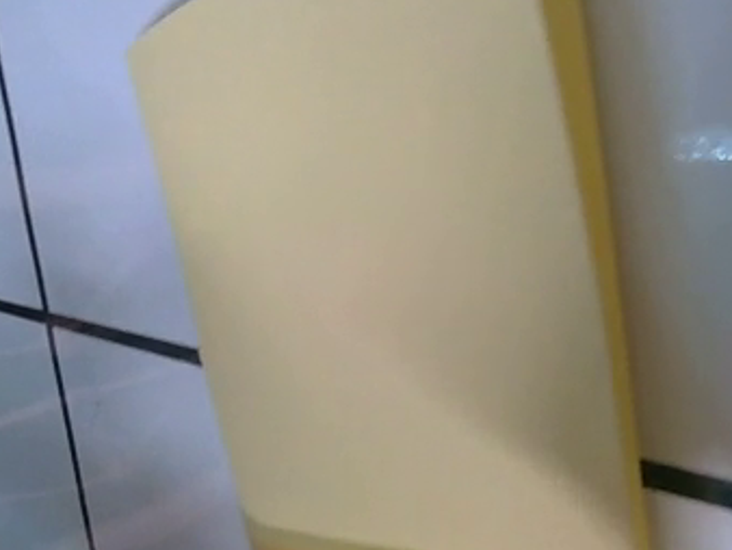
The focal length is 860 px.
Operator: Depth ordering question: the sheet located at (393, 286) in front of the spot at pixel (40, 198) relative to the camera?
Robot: Yes
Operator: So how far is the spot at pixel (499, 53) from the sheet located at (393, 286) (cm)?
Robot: About 3.7 centimetres
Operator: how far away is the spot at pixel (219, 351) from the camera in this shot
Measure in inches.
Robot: About 6.5 inches
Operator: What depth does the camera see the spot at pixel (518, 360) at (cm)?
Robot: About 11.1 centimetres
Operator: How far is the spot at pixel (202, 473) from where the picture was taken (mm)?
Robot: About 184 millimetres
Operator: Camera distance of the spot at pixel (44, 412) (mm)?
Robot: About 236 millimetres
